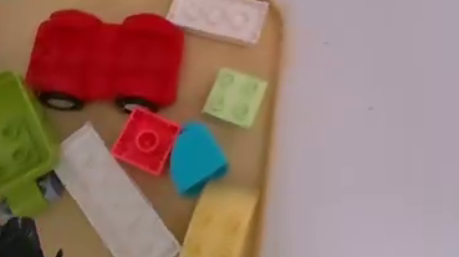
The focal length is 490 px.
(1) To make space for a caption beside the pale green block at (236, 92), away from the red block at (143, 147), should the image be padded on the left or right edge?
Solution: right
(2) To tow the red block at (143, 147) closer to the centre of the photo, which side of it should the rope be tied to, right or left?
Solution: right
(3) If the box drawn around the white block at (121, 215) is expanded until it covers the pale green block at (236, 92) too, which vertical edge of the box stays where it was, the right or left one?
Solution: left
